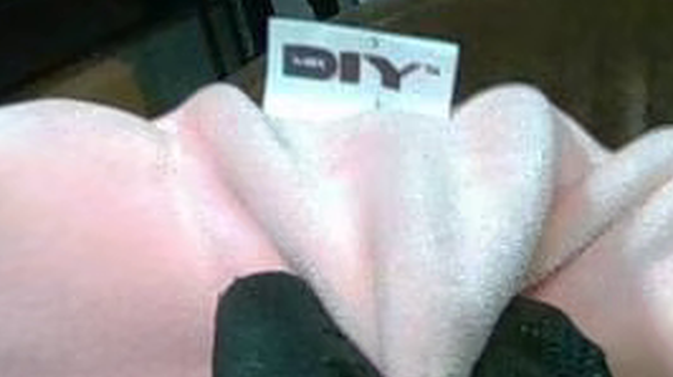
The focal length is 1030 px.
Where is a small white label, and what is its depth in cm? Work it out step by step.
Position in the image: (360, 72)
Edge pixels: (266, 67), (456, 67)
Span in the image = 456 − 266 = 190 px
Actual span ≈ 2.6 cm
Depth = focal length × actual span ÷ span in the image = 1030 × 2.6 ÷ 190 = 14.1 cm
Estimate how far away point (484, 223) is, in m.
0.094
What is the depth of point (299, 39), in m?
0.137
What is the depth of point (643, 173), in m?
0.114
